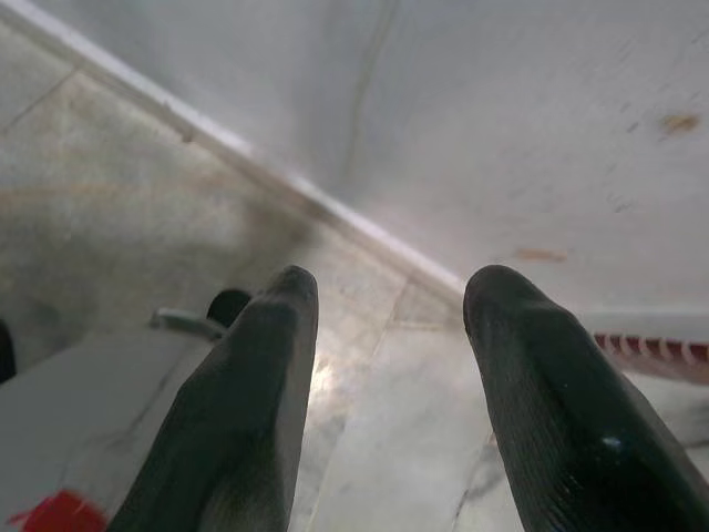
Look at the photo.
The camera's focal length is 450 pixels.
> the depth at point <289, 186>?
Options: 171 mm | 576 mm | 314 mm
576 mm
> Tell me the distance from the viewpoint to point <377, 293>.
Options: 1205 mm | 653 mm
653 mm
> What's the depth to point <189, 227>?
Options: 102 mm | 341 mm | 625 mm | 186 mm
625 mm
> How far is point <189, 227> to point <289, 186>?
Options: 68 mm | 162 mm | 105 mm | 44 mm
162 mm
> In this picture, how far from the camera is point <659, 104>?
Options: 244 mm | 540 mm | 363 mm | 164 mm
164 mm
